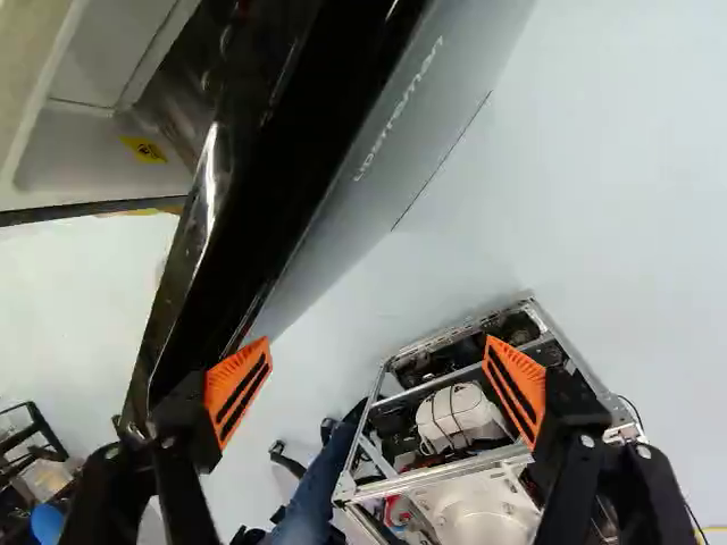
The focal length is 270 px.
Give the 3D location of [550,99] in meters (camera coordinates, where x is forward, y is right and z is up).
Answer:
(0.686, 0.449, 0.475)

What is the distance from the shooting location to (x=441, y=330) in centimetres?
94.4

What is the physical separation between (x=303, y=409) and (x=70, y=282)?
1.436 metres

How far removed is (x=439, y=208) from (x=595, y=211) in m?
0.421

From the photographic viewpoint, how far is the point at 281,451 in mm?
1402

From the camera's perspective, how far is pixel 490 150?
0.749 meters

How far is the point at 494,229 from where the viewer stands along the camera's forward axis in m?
0.812

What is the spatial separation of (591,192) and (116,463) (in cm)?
97.8

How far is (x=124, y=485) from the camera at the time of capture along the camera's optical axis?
0.097m

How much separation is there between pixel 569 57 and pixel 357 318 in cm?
95.6

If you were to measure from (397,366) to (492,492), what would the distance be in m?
0.534

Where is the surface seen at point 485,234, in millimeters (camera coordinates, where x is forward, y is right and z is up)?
(822, 335, 151)

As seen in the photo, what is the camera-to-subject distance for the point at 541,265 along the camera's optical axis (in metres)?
0.813

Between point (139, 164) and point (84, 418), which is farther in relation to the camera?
point (84, 418)

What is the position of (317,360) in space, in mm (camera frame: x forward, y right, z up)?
(1144, -242, -321)

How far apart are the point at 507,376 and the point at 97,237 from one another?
1771 mm

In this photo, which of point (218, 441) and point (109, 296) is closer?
point (218, 441)

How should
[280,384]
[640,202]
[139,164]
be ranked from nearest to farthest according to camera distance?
1. [139,164]
2. [640,202]
3. [280,384]

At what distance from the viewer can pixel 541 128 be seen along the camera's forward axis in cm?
70.7

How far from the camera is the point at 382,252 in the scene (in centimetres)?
92.2

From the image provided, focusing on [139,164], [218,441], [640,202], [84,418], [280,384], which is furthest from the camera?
[84,418]

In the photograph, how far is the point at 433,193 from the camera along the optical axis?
2.686ft

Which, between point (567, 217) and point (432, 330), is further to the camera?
point (432, 330)
